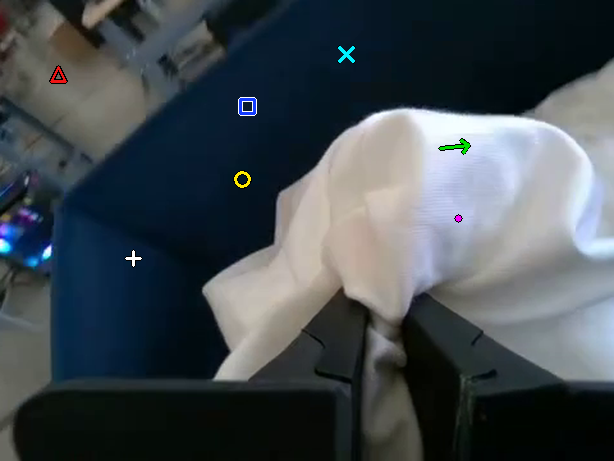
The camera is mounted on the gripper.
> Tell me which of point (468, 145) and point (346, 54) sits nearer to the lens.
Point (468, 145).
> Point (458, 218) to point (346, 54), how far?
156 mm.
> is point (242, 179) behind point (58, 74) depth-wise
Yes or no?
No.
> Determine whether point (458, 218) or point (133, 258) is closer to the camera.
Point (458, 218).
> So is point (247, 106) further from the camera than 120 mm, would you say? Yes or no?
Yes.
